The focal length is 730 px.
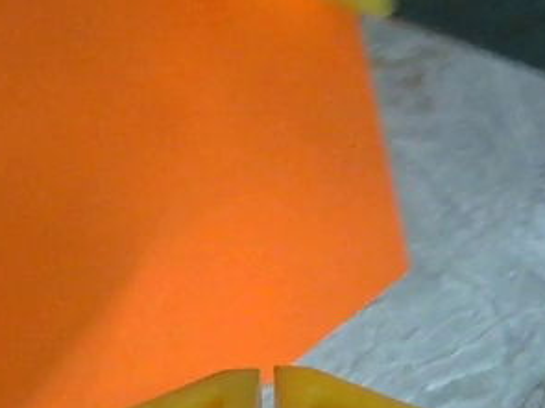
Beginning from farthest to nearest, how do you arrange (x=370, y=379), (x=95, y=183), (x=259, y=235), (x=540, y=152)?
(x=540, y=152) → (x=370, y=379) → (x=259, y=235) → (x=95, y=183)

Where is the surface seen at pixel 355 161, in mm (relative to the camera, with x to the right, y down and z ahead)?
(16, -8, 142)

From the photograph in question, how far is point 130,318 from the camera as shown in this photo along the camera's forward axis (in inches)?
4.61

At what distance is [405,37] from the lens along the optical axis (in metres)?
0.145

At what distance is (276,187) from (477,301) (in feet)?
0.255

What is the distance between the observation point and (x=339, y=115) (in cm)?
13.6

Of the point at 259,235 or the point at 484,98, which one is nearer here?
the point at 259,235

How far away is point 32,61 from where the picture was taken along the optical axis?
0.097 meters

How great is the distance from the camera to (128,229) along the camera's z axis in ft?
0.370

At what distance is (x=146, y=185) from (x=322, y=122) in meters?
0.038

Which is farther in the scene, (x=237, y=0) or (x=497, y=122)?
(x=497, y=122)

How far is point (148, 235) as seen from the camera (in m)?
0.115

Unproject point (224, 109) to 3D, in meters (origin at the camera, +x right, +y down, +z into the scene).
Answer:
(-0.008, -0.016, 0.119)

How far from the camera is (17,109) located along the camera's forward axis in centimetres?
9.7

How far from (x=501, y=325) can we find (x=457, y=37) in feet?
0.416

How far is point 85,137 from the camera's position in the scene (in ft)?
0.343

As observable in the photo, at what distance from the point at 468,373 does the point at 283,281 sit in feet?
0.247

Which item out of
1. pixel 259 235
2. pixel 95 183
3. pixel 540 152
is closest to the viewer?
pixel 95 183

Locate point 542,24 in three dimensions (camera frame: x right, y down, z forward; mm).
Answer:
(31, -20, 82)

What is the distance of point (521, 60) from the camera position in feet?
0.275

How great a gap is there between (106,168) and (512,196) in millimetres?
113

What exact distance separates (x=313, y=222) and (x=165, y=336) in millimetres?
35

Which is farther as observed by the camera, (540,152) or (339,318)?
(540,152)
